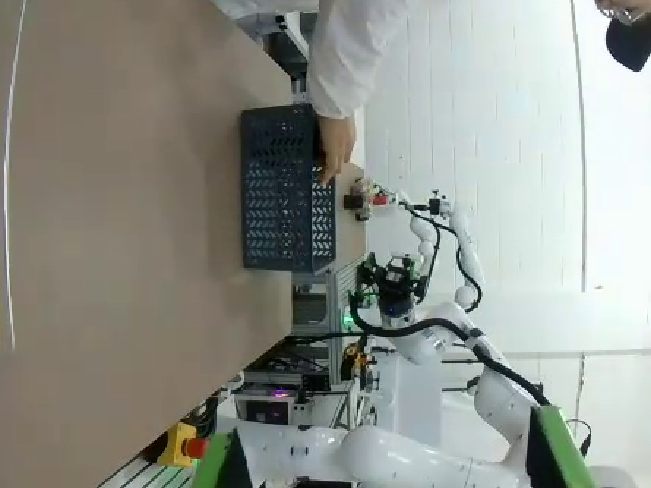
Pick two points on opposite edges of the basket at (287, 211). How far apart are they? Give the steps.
True size ≈ 27.8 cm
Edge pixels: (285, 106), (290, 270)
Size in pixels = √((290 - 285)² + (270 - 106)²) = 164 px
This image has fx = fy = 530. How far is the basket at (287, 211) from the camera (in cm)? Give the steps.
Distance from the camera = focal length × true size / size in pixels = 530 × 27.8 / 164 = 89.8 cm
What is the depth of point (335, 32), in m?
0.649
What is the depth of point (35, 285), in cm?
38.5
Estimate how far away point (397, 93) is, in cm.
424.5
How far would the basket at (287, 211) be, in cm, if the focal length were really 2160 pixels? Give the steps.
Distance from the camera = focal length × true size / size in pixels = 2160 × 27.8 / 164 = 366.1 cm
